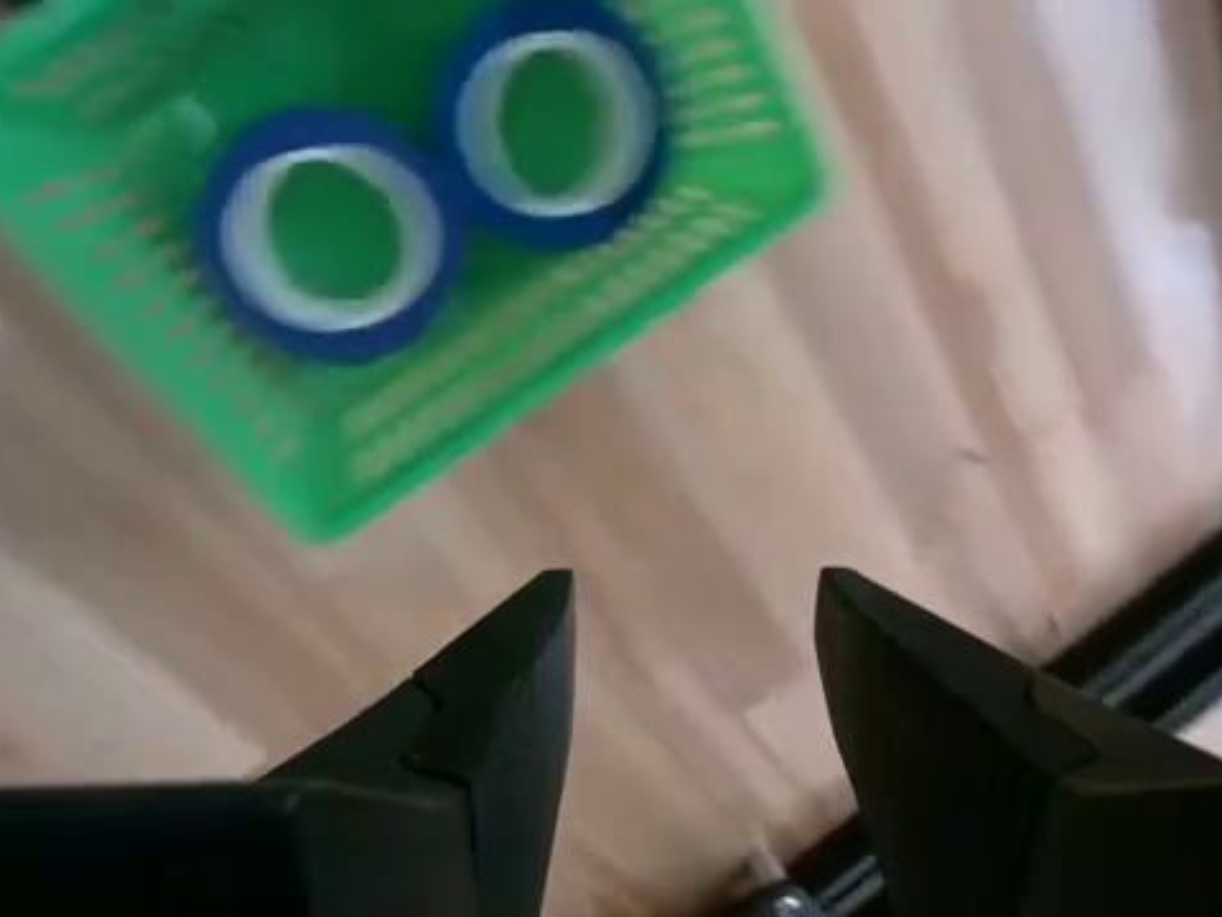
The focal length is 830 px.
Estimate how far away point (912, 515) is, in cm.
32.3
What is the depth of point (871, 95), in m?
0.254
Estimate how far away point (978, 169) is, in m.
0.275
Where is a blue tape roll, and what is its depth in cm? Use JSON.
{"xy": [355, 332], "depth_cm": 20.6}
